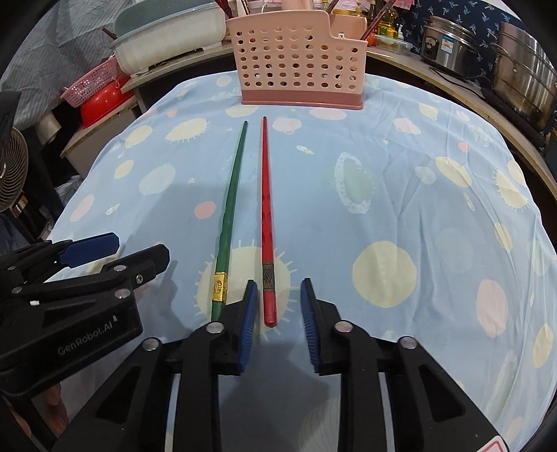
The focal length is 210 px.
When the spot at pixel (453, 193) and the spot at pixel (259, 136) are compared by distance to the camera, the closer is the spot at pixel (453, 193).
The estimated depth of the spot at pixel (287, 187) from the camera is 18 centimeters.
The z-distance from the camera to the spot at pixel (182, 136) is 25 centimeters.
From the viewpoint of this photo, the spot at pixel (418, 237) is 14 centimeters away.
